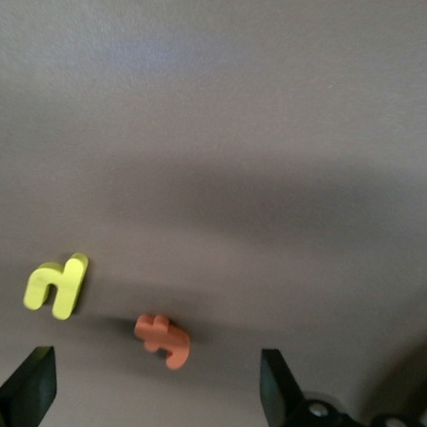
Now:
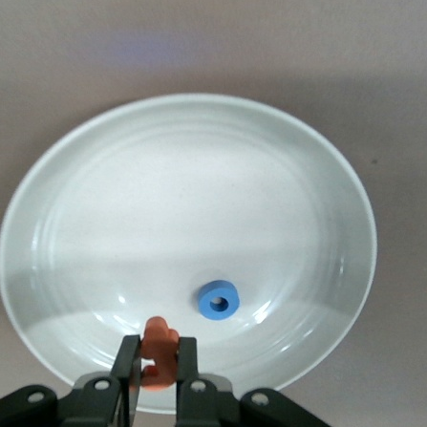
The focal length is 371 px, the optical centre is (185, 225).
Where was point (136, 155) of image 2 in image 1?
out of view
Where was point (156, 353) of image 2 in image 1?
moved
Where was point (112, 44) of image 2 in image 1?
out of view
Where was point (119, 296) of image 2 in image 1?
out of view
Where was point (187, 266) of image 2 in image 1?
out of view
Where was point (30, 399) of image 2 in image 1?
on the gripper
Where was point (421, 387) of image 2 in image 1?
out of view
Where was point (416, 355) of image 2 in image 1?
out of view
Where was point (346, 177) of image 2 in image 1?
out of view
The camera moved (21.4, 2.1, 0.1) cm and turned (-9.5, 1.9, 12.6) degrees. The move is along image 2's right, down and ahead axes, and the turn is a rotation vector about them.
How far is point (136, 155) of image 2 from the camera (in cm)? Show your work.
In image 1: out of view, so can't triangulate
Depth: about 18.5 cm
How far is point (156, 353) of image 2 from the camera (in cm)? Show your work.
In image 1: it moved, so can't triangulate
Depth: about 14.5 cm
